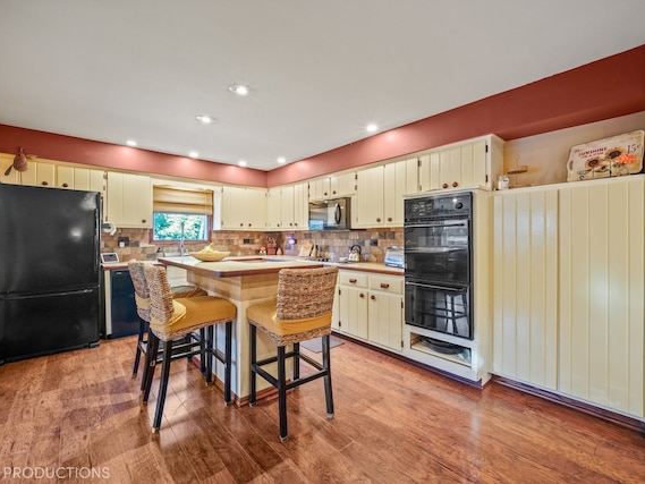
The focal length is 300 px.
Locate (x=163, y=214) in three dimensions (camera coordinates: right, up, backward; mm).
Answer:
(-2539, 435, -4819)

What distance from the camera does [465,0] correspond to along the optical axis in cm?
163

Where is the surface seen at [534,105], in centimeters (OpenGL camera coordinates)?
(173, 111, -246)

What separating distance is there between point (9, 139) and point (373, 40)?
13.3 feet

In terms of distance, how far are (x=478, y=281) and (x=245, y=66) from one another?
2536 mm

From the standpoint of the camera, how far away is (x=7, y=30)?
1842 millimetres

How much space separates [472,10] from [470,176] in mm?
1449

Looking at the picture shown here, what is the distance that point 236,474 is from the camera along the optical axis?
5.25 feet

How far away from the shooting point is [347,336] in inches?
149

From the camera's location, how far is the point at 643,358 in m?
1.97

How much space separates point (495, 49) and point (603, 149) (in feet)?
3.80

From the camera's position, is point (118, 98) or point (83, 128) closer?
point (118, 98)

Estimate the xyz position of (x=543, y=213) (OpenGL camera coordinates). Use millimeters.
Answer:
(1731, 222, -2367)

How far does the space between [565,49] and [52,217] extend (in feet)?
15.6

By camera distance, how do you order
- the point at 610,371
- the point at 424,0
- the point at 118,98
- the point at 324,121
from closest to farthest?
1. the point at 424,0
2. the point at 610,371
3. the point at 118,98
4. the point at 324,121

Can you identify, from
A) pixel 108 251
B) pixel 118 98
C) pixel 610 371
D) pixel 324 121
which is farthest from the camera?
pixel 108 251

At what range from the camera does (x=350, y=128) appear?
3.50 metres

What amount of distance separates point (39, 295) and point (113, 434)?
6.95ft

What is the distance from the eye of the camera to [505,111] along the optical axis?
261 centimetres

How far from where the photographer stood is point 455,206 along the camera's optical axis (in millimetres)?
2651

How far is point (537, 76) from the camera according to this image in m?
2.37

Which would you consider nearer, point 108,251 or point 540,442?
point 540,442

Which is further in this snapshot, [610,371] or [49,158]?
[49,158]
